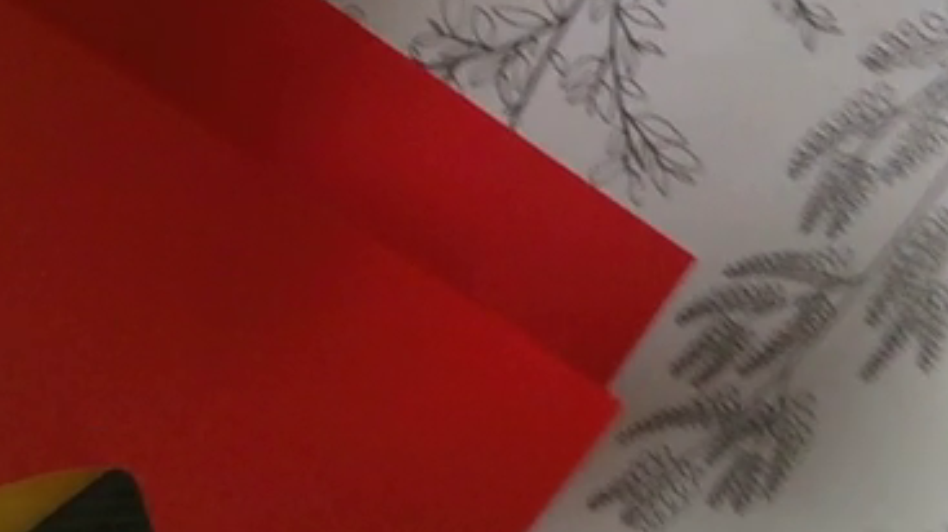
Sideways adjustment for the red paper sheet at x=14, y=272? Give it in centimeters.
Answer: 8.1 centimeters left.
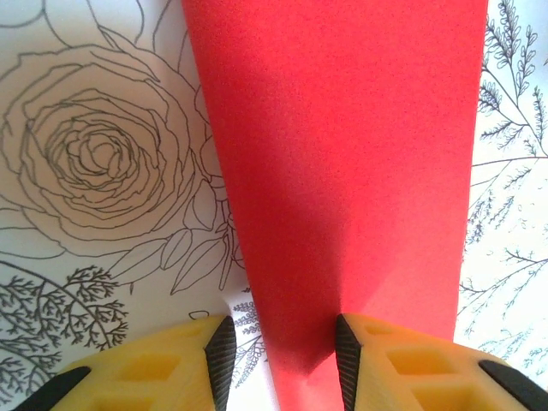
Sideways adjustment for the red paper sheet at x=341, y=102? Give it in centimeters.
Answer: 1.4 centimeters right.
